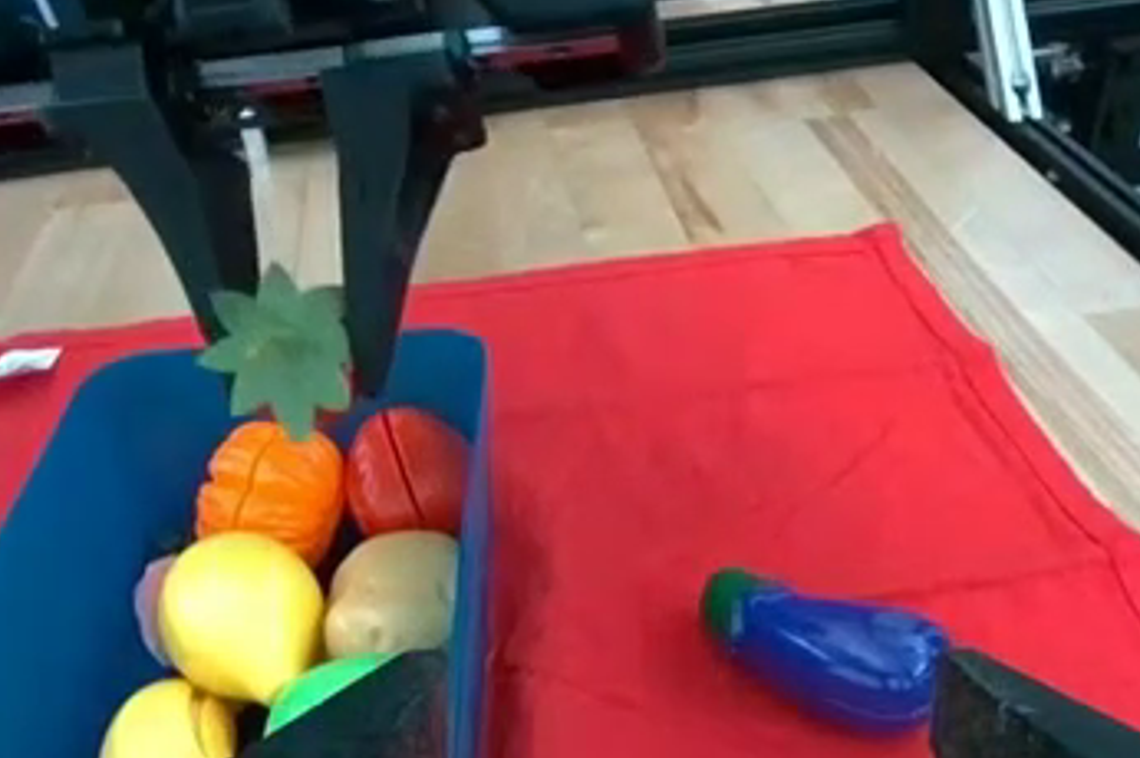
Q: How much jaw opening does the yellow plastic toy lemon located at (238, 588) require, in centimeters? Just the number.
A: 4.1
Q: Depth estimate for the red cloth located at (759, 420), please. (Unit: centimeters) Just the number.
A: 39.4
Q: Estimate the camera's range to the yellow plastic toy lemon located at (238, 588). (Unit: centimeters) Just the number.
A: 28.3
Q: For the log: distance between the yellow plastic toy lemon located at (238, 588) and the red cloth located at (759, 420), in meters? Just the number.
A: 0.198
